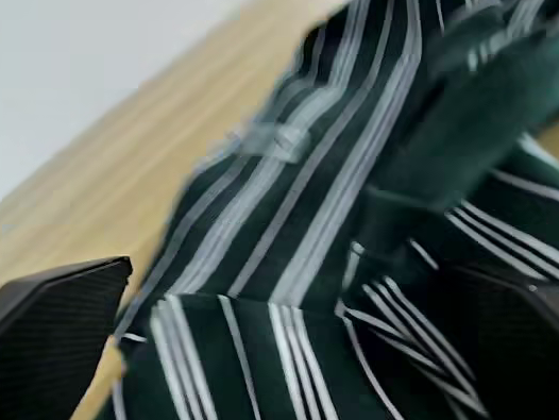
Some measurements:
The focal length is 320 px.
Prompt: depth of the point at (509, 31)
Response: Approximately 16.2cm

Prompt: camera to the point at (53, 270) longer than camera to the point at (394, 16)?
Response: Nope

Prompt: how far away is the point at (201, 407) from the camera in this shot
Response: Approximately 10.3cm

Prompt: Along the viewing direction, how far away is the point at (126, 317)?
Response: Approximately 17.6cm

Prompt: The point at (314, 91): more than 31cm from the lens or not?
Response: Nope

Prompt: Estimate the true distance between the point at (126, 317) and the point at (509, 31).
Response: Approximately 24.6cm

